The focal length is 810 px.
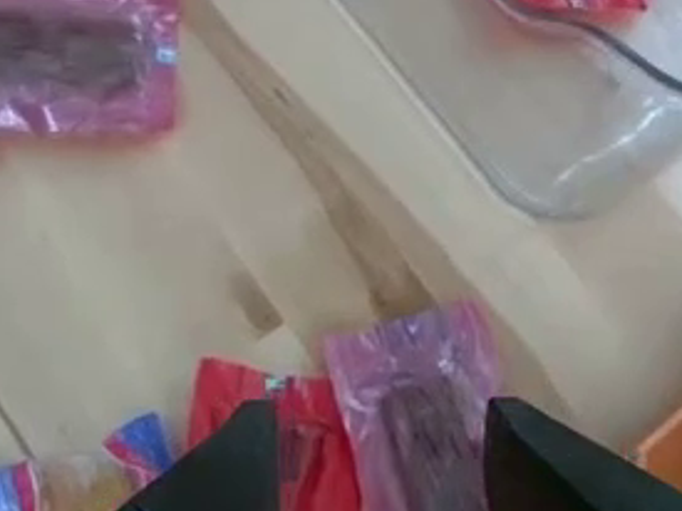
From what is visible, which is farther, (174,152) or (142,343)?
(174,152)

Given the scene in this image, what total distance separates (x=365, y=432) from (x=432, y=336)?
0.122 feet

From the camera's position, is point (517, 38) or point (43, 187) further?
point (517, 38)

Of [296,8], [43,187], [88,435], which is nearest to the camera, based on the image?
[88,435]

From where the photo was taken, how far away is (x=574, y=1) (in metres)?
0.287

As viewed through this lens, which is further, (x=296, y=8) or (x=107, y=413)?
(x=296, y=8)

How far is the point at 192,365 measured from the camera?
0.814ft

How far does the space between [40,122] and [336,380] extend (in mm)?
127

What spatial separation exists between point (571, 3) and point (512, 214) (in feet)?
0.255

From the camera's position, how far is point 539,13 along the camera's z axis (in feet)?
0.966

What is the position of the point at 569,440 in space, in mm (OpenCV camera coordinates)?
(26, 21, 91)

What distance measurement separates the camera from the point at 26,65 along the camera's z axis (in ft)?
0.878

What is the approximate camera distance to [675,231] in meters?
0.275

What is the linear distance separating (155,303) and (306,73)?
95mm

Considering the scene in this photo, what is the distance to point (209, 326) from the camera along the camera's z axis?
25.2 cm

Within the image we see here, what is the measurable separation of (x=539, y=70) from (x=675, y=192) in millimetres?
63

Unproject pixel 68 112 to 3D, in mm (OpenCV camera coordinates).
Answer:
(-89, -46, 265)

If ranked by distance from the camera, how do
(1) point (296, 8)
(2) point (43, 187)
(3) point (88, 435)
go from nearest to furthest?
(3) point (88, 435), (2) point (43, 187), (1) point (296, 8)

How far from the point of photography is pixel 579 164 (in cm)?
27.9

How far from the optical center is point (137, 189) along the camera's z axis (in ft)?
0.866

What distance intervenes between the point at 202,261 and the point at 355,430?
0.072 metres

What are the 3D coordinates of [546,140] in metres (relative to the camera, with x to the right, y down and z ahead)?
(0.070, -0.039, 0.281)

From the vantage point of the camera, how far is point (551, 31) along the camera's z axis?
294 mm
